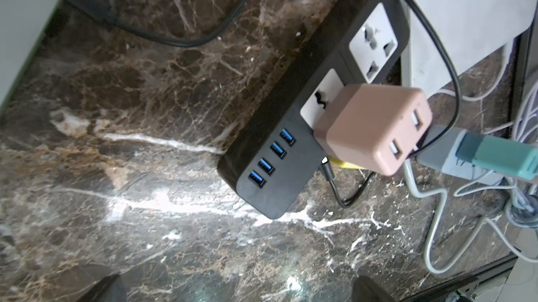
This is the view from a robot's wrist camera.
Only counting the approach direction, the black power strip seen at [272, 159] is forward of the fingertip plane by 65 mm.
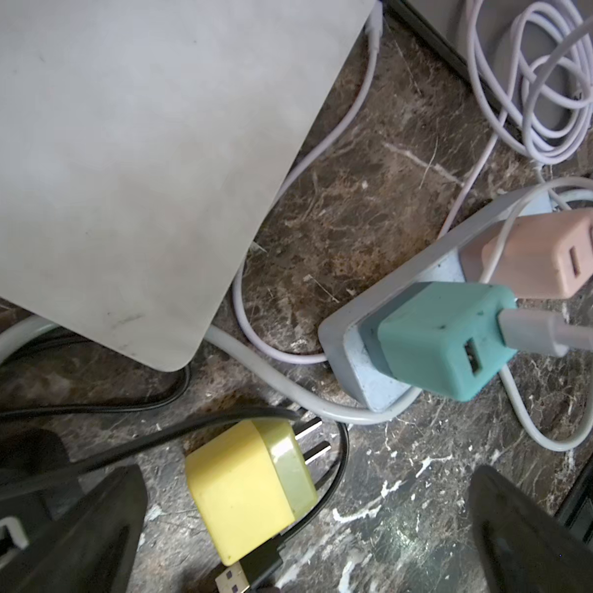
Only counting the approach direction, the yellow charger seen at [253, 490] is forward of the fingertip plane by 23 mm.
